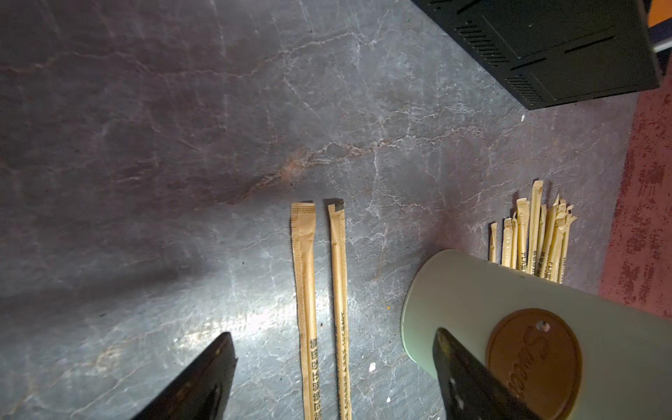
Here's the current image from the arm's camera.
> What's the depth of the container @ column 491, row 291 in this frame?
Approximately 16.2 centimetres
> To grab the container @ column 491, row 291, do I steer left or right?
Right
